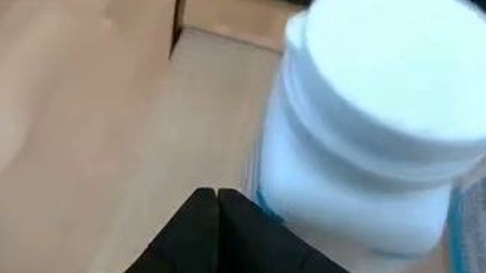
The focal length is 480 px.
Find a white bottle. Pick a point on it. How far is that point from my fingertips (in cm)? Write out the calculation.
Where the fingertips would meet: pixel (217, 213), depth ≈ 11.0 cm
White bottle: pixel (397, 100), depth ≈ 8.0 cm
Ahead = object depth − fingertip depth = 8.0 − 11.0 = -3.0 cm
Right of the fingertips ≈ 2.7 cm
Down from the fingertips ≈ -2.4 cm
Total distance = √(ahead² + right² + down²) = √((-3.0)² + 2.7² + (-2.4)²) = 4.7 cm
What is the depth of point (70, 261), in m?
0.284
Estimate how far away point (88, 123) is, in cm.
34.2
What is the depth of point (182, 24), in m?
0.408
